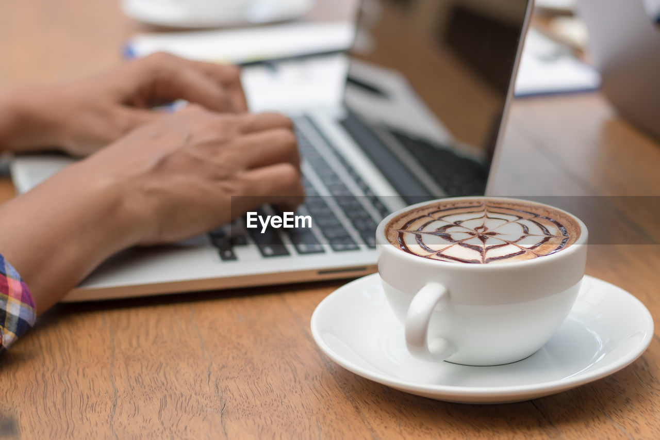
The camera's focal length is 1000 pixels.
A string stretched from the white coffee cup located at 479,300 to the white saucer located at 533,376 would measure 5 cm.
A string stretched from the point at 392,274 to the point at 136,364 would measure 14 cm.
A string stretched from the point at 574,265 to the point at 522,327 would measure 4 cm.
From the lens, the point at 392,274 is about 46 cm away.
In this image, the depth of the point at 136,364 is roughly 50 cm.
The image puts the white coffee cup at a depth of 44 cm.
